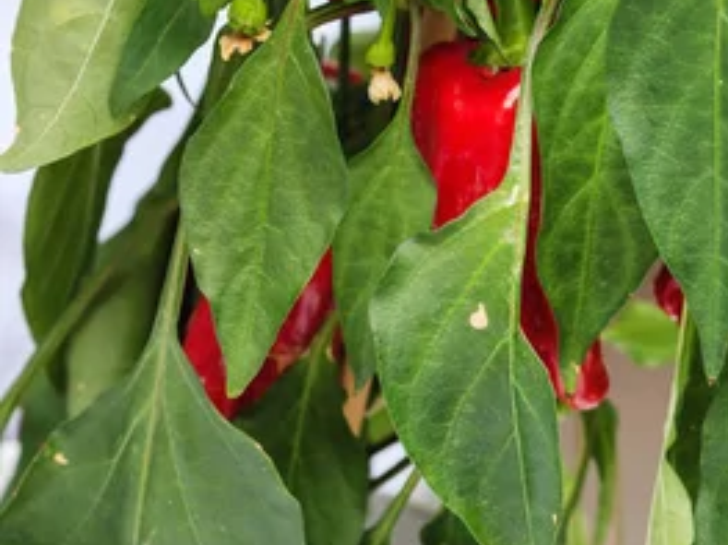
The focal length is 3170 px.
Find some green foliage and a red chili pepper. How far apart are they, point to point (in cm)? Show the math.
Green foliage: at (261, 195), depth ≈ 68.8 cm
Red chili pepper: at (480, 170), depth ≈ 72.7 cm
Gap across the image ≈ 4.7 cm
Depth gap = 72.7 − 68.8 = 3.9 cm
Distance = √(gap across the image² + depth gap²) = √(4.7² + 3.9²) = 6.1 cm
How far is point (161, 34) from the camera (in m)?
0.70
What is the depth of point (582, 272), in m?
0.68
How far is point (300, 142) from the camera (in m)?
0.69
